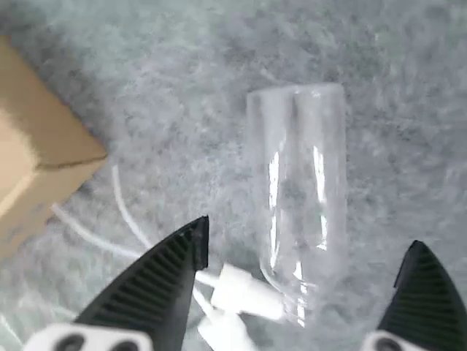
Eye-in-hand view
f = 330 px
Q: What is the distance between the camera and the uncapped bottle?
A: 0.176 metres
Q: Find the true width of the uncapped bottle.
A: 0.049 metres
Q: real length of the uncapped bottle?
A: 0.132 metres
